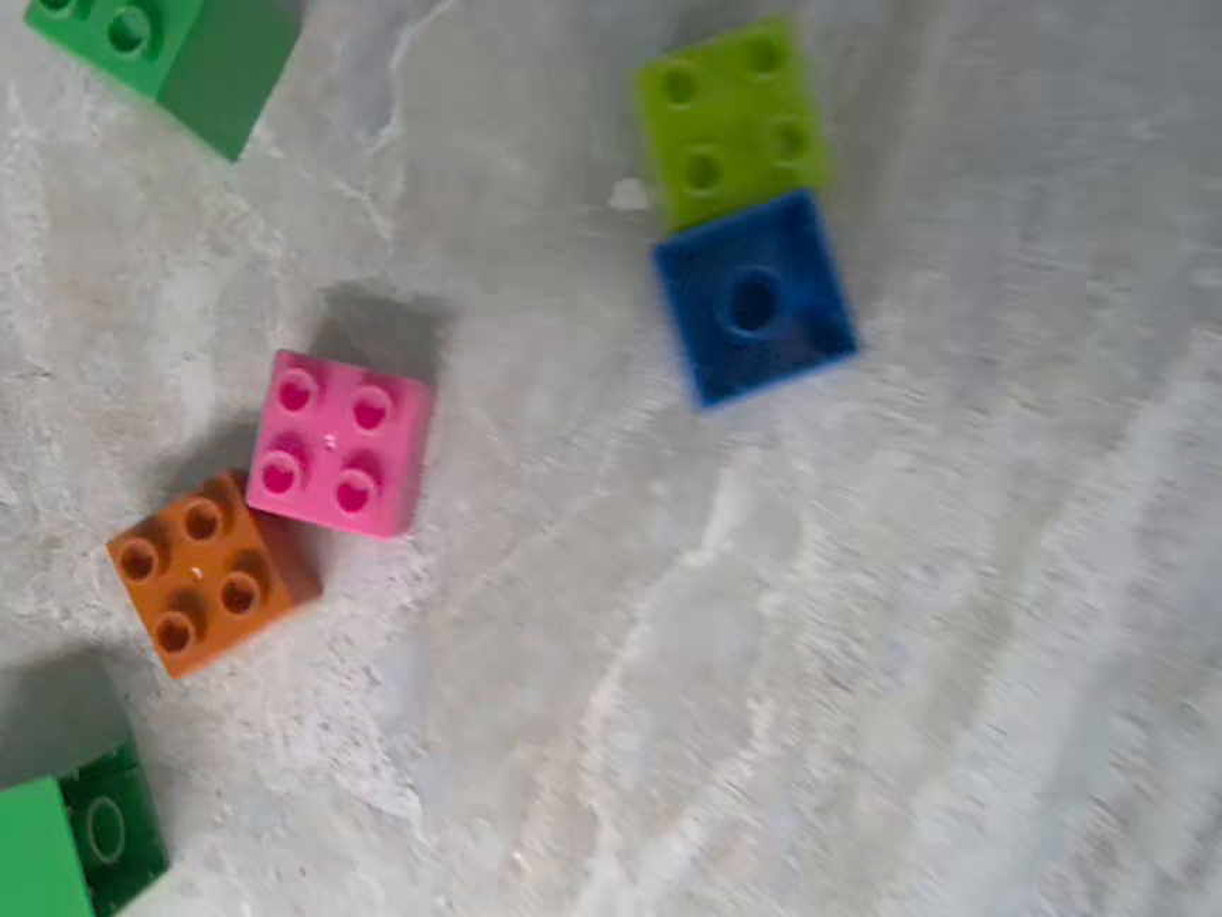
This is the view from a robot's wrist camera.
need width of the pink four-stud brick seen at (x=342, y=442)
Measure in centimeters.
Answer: 3.5 cm
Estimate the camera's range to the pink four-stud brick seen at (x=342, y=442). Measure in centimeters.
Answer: 20.0 cm
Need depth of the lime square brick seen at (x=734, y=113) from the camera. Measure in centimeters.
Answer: 18.7 cm
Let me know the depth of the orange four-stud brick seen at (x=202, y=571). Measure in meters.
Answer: 0.204 m
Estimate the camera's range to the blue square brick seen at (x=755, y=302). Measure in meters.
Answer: 0.189 m
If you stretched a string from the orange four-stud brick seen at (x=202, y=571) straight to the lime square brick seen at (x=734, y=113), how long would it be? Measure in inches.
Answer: 5.5 in
